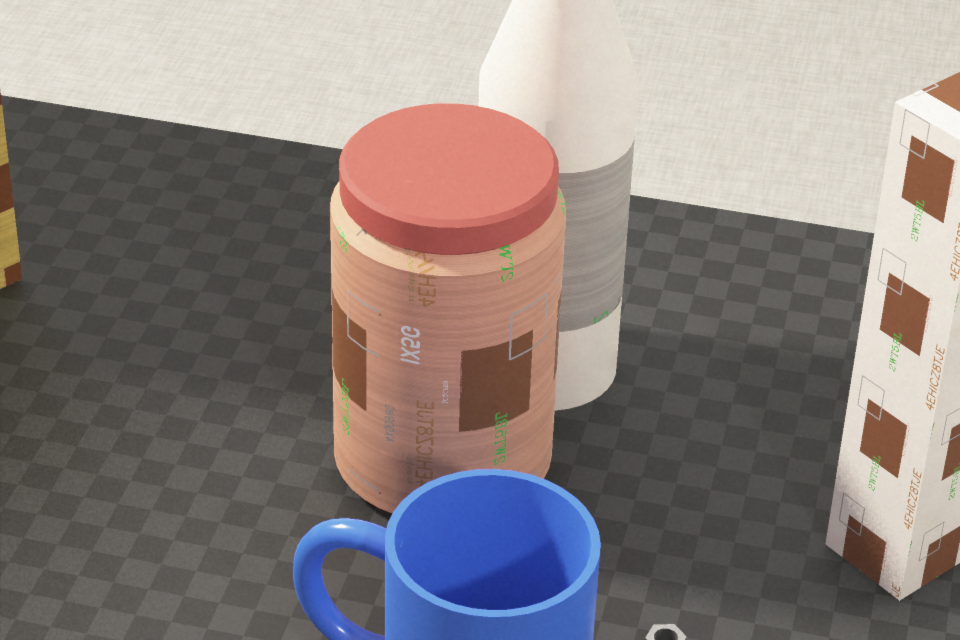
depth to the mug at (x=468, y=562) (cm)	80.8
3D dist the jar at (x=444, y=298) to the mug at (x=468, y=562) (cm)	9.2
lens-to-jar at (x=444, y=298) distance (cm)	82.0
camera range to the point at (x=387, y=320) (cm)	83.2
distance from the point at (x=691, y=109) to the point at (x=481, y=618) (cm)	209.8
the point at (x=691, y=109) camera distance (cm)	278.7
